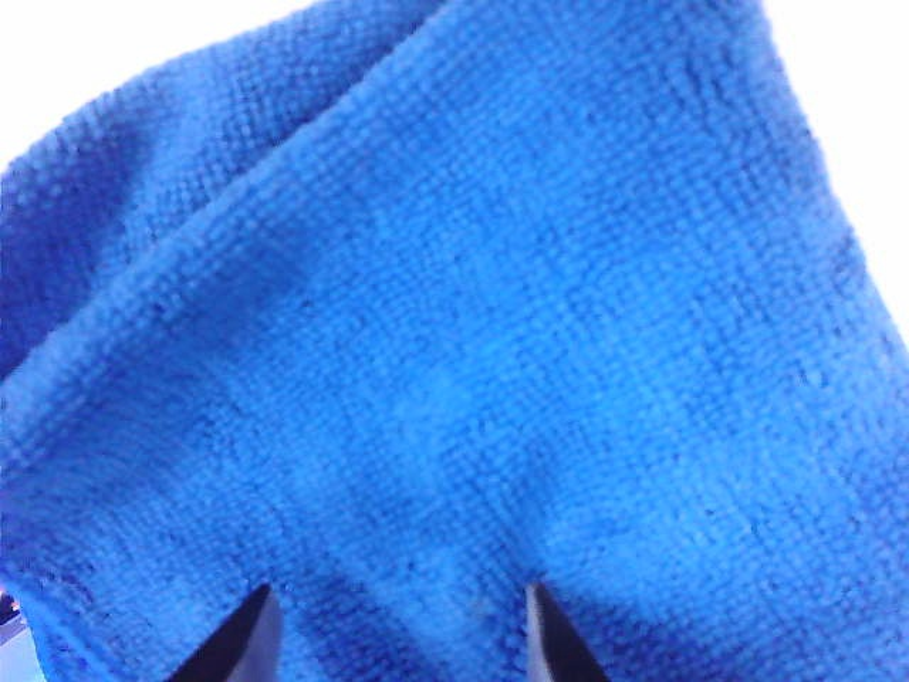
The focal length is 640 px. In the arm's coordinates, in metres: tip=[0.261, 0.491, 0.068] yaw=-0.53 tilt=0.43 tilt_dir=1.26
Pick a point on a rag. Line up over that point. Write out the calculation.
Rag: pixel (455, 327)
Where the gripper would land: (417, 551)
Offset right in the image ≈ 0.006 m
Offset up in the image ≈ 0.037 m
Image right, in the arm's axes = (cos(yaw), sin(yaw)) = (cos(-0.53), sin(-0.53)) = (0.863, -0.506)
Image up, in the arm's axes = (-sin(yaw), cos(yaw)) = (0.506, 0.863)
Move = offset right · image right + offset up · image up = 0.006 · (0.863, -0.506) + 0.037 · (0.506, 0.863) = (0.024, 0.029) m
New position = tip + move = (0.261, 0.491) + (0.024, 0.029) = (0.285, 0.520) m
Distance to move = √(0.024² + 0.029²) = 0.038 m
Lined up to begin with (within 0.02 m)? 0.038 ≥ 0.02, so no
